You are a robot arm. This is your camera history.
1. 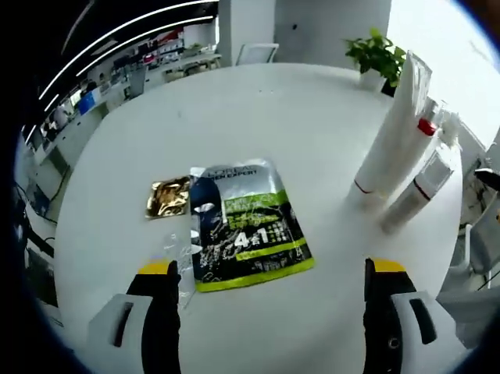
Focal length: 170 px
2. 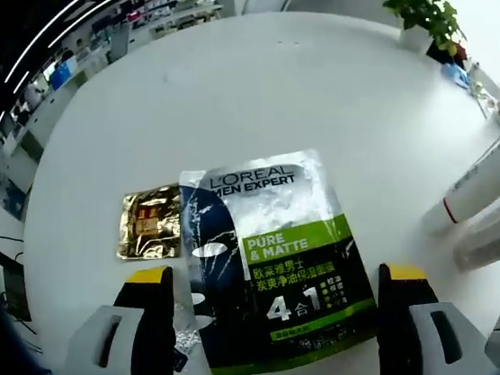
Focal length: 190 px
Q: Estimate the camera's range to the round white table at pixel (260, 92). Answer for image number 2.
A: The camera sees the round white table at pixel (260, 92) at a depth of 0.21 meters.
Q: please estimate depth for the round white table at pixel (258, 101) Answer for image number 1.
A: The image puts the round white table at pixel (258, 101) at a depth of 0.37 meters.
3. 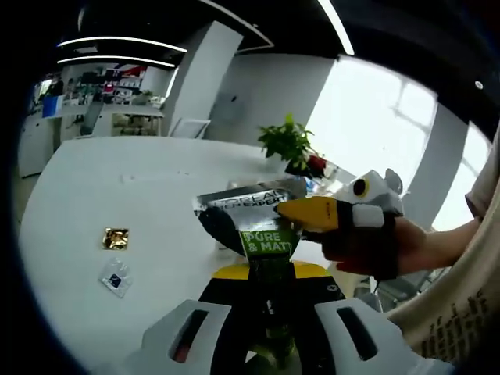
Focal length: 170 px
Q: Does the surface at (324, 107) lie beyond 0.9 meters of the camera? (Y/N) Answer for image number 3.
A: Y
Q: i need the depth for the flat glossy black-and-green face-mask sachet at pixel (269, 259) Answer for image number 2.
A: The camera depth at the flat glossy black-and-green face-mask sachet at pixel (269, 259) is 0.12 meters.
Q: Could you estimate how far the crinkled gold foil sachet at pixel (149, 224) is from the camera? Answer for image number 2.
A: From the lens, the crinkled gold foil sachet at pixel (149, 224) is about 0.14 meters away.
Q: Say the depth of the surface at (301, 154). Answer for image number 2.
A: The camera sees the surface at (301, 154) at a depth of 0.16 meters.
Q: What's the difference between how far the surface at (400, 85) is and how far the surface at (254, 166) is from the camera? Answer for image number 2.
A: From the camera, the surface at (400, 85) is more distant than the surface at (254, 166) by 0.06 meters.
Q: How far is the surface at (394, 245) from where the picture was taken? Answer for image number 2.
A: In camera coordinates, the surface at (394, 245) has a depth of 0.11 meters.
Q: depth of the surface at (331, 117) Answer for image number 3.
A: The depth of the surface at (331, 117) is 2.07 meters.
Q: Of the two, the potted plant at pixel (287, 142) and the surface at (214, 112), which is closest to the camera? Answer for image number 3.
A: Between the potted plant at pixel (287, 142) and the surface at (214, 112), the one more in the foreground is the potted plant at pixel (287, 142).
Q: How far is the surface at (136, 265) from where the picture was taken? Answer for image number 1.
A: The surface at (136, 265) lies at roughly 0.13 meters from the camera.
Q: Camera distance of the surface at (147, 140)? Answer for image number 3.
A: The estimated depth of the surface at (147, 140) from the camera is 0.77 meters.
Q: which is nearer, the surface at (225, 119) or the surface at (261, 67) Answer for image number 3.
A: Of the surface at (225, 119) and the surface at (261, 67), the camera is closer to the surface at (261, 67).
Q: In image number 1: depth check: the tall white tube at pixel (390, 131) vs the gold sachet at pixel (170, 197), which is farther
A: Of the tall white tube at pixel (390, 131) and the gold sachet at pixel (170, 197), the more remote from the camera is the gold sachet.
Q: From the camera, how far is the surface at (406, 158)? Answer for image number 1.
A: The surface at (406, 158) sits 0.13 meters from the camera.
